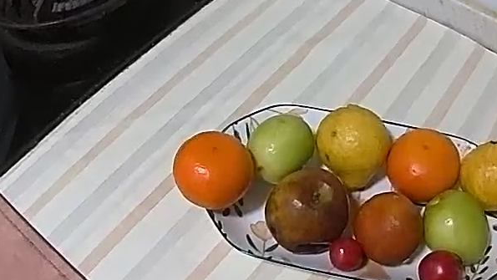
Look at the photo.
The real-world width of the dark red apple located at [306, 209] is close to 7 centimetres.
